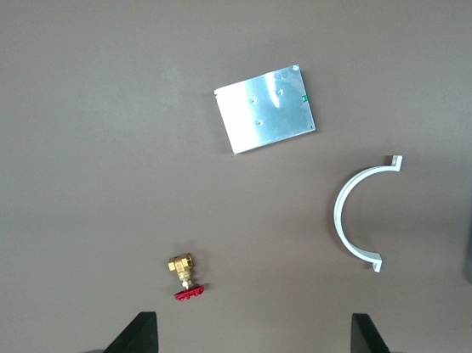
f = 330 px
From the image, the width of the silver plate near 265,108 is estimated at 12.9 centimetres.
A straight line from the white curved bracket near 369,256 to the silver plate near 265,108 would be 29.8 centimetres long.
The camera sees the silver plate near 265,108 at a depth of 49.2 centimetres.
